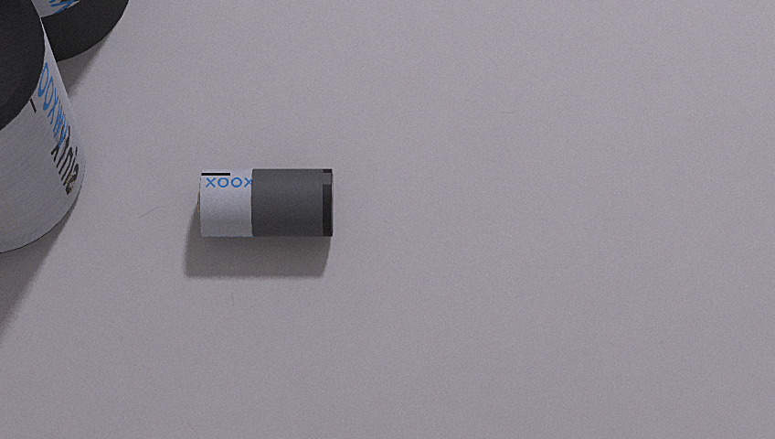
Depth reading at the surface at 58,82? Use centimeters. Answer in a sentence. From where the picture was taken, the surface at 58,82 is about 69.1 cm away.
What is the distance between the surface at 580,115 and the battery @ 266,203, measured point to point? Use centimeters. Answer in a sentence. The direct distance between the surface at 580,115 and the battery @ 266,203 works out to 13.4 cm.
Estimate how far from the lens the battery @ 266,203 is. Use centimeters. Answer in a sentence. In this image, the depth of the battery @ 266,203 is roughly 73.0 cm.
I want to know how far the surface at 65,63 is from the camera. Use centimeters. Answer in a sentence. The depth of the surface at 65,63 is 77.7 cm.
Need depth of the surface at 292,16 from the camera. Use centimeters. Answer in a sentence. Seen from the camera, the surface at 292,16 lies at a depth of 78.5 cm.
Are the camera and the surface at 677,82 less than 100 cm apart? Yes
what depth is the surface at 468,394 at
Use centimeters. Answer in a sentence. As far as I can tell, the surface at 468,394 is 73.1 cm from the camera.
